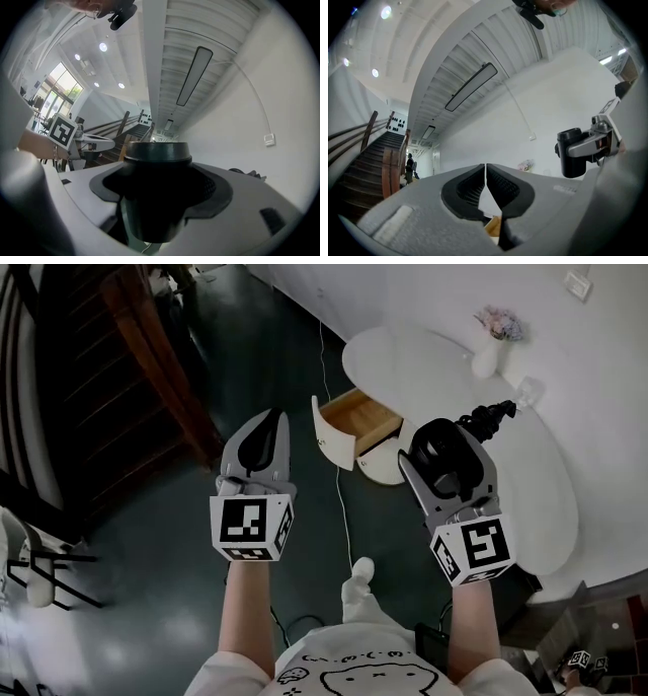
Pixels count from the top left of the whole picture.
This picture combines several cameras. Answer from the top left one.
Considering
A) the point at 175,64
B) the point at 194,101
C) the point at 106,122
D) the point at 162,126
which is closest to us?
the point at 175,64

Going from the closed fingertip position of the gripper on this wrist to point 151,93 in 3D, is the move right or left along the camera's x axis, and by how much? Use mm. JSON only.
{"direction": "left", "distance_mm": 168}

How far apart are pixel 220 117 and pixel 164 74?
4.456 ft

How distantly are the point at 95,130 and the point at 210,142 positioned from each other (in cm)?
294.2

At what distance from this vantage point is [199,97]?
174.2 centimetres

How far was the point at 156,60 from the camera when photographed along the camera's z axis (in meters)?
1.08

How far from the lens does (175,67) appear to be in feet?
3.99

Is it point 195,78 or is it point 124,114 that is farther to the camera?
point 124,114

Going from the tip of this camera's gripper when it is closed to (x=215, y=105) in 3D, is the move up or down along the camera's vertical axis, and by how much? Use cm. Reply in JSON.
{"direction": "up", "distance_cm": 43.6}

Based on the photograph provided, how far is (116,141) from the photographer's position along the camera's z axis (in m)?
2.95

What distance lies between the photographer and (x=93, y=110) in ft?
5.69

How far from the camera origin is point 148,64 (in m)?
1.12

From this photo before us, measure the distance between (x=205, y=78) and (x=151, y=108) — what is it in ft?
5.83

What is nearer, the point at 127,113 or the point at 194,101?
the point at 194,101

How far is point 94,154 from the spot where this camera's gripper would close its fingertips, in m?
0.23

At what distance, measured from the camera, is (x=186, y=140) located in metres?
2.42

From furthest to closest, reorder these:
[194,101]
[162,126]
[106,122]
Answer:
[162,126]
[106,122]
[194,101]

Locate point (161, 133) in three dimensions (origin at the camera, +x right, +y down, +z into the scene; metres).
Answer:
(0.211, 0.581, 5.769)

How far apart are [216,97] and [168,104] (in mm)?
1464

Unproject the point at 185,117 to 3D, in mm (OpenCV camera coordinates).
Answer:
(1062, -336, 2891)

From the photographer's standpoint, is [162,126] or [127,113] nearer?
[127,113]

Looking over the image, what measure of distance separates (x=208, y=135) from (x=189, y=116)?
1548mm

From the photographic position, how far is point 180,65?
3.772 ft

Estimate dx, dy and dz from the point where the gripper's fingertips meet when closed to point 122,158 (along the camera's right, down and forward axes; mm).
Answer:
(-548, 446, 935)

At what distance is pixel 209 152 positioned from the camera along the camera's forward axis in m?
1.09

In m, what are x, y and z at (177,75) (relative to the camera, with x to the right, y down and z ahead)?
(0.391, -1.053, 1.381)

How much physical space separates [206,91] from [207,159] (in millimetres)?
1470
